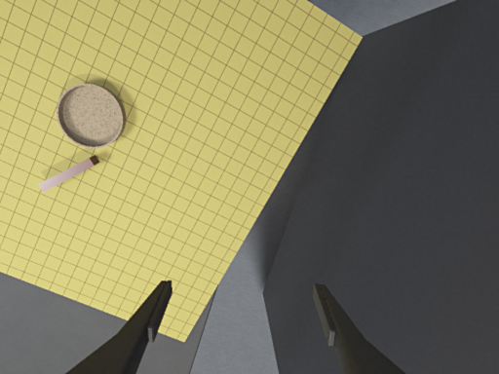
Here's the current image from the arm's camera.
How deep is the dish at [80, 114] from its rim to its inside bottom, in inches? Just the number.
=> 0.4
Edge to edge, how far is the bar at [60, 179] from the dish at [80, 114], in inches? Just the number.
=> 0.4
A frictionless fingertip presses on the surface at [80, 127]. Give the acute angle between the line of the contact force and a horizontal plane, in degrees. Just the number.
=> 90
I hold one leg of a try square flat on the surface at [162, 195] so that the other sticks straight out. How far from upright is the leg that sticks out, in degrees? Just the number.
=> 0
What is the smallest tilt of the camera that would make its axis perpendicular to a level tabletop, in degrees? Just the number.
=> 17
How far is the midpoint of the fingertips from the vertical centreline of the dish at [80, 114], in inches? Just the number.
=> 6.1
